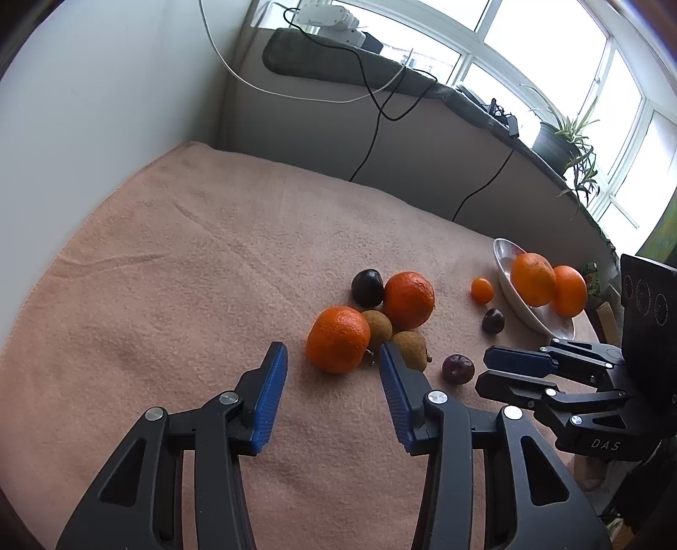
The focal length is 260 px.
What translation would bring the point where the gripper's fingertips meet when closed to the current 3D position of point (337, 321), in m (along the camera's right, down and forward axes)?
(0.002, -0.014, 0.002)

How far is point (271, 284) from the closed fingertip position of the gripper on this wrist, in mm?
66

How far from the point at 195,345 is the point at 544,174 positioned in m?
0.713

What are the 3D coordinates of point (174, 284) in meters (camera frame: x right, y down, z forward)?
(-0.101, 0.002, 0.143)

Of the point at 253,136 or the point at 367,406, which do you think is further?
the point at 253,136

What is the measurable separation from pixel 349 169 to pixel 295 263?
0.318 metres

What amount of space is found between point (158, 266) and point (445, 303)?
236 millimetres

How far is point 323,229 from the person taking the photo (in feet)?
0.767

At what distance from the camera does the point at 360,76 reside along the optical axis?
1.055ft

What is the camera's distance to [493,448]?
0.192ft

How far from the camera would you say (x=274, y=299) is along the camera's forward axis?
164 millimetres

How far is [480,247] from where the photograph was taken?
0.348 metres

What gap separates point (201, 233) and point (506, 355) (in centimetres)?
24.4

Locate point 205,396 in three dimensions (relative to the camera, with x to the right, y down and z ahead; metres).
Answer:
(-0.063, 0.056, 0.108)

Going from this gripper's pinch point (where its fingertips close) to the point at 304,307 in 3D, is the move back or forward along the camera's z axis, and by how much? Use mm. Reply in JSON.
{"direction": "forward", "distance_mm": 38}

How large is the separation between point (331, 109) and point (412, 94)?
0.140 meters

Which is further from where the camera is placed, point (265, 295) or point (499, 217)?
point (499, 217)

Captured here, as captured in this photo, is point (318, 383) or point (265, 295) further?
point (265, 295)

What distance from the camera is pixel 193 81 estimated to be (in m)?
0.217

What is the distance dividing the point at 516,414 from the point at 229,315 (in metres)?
0.149

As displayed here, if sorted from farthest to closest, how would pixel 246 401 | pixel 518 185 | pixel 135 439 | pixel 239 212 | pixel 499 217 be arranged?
pixel 499 217
pixel 518 185
pixel 239 212
pixel 246 401
pixel 135 439

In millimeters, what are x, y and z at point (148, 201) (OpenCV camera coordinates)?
(-163, -71, 180)

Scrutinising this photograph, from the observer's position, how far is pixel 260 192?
24.3 cm

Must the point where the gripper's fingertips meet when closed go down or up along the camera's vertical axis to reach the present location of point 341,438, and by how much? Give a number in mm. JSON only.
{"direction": "down", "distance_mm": 46}

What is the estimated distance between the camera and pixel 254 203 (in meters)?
0.227

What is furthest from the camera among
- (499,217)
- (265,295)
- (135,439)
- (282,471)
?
(499,217)

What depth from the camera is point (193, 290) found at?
14.7cm
